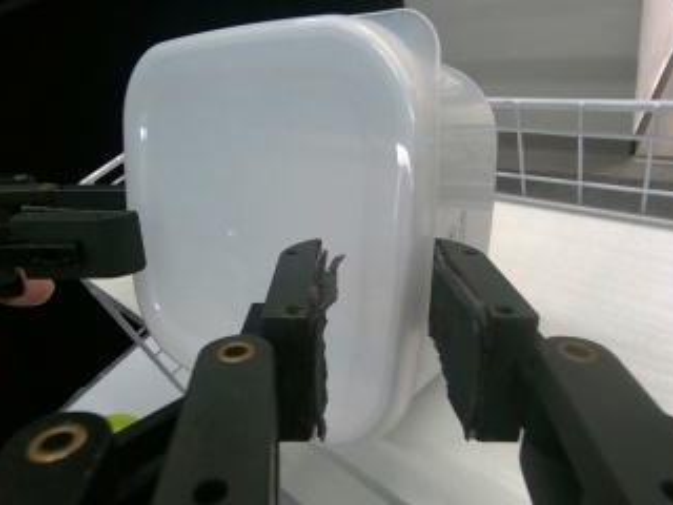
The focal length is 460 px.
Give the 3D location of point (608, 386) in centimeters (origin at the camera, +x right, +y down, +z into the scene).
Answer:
(3.7, 1.8, 6.1)

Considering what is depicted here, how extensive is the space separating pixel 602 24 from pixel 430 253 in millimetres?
1587

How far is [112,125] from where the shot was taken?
3.470ft

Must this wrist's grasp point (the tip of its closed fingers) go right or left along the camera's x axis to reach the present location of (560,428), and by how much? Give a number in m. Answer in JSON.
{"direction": "right", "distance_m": 0.020}

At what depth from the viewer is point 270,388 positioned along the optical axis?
0.202ft

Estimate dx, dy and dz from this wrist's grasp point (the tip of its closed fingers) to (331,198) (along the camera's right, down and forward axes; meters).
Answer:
(-0.011, -0.023, 0.028)

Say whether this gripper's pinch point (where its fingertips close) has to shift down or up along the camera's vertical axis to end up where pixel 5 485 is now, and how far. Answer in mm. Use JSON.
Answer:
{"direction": "down", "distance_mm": 18}

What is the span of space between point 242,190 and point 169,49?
2.49 inches

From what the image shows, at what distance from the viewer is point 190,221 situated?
18.4 cm

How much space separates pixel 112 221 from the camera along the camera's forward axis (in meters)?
0.184

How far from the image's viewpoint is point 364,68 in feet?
0.359

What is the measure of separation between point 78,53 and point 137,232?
993 millimetres

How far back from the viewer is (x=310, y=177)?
148mm

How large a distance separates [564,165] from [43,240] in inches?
66.03

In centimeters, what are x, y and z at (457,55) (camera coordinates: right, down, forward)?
(45.2, -73.4, 169.6)

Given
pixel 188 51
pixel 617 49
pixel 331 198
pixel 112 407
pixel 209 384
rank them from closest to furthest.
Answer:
pixel 209 384 < pixel 331 198 < pixel 188 51 < pixel 112 407 < pixel 617 49

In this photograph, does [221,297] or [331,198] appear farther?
[221,297]

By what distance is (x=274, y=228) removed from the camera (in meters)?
0.162

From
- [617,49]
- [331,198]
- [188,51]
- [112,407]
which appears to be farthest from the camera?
[617,49]

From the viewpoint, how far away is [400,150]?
0.344 ft

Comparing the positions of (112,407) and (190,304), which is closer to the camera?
(190,304)

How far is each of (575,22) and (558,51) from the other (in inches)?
3.95

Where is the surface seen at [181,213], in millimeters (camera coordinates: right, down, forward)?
(-63, -16, 186)

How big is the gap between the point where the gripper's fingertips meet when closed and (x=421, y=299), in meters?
0.016

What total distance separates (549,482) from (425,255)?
5.9 cm

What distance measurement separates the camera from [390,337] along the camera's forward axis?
127mm

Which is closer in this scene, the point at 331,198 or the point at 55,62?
the point at 331,198
